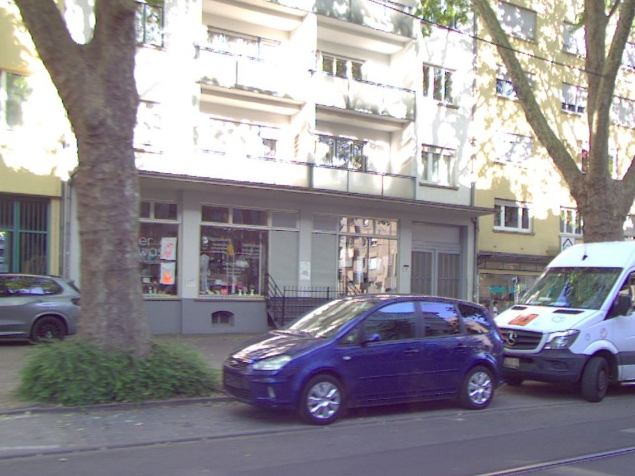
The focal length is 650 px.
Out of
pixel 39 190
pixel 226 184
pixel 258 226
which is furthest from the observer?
pixel 258 226

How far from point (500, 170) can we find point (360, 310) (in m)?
21.3

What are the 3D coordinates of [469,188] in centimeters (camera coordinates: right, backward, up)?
(621, -2718, 192)

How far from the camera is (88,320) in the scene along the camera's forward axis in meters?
9.02

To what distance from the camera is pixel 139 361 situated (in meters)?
9.13

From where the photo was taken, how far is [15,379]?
9760 millimetres

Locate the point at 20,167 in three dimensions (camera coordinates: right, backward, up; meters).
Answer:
(-8.47, -18.54, 1.91)

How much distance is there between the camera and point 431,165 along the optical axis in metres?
27.1

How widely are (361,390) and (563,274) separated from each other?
6283mm

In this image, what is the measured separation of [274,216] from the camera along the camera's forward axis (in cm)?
2258

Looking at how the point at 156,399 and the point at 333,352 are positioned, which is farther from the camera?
the point at 156,399

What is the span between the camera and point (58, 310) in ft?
52.2

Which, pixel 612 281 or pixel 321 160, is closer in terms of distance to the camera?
pixel 612 281

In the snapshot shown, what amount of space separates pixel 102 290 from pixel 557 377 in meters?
7.15

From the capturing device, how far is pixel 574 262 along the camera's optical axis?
11.6 m

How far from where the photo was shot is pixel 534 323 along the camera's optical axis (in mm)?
10457

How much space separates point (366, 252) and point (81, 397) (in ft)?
63.9

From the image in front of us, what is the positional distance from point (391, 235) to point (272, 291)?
5685 millimetres

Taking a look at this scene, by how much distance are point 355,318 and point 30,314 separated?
10.4 metres

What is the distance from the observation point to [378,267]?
26.1 meters

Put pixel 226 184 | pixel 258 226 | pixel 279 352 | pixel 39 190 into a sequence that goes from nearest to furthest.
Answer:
1. pixel 279 352
2. pixel 39 190
3. pixel 226 184
4. pixel 258 226

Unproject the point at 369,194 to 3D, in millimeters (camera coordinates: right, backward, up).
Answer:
(1764, -22663, 1411)

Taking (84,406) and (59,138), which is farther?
(59,138)
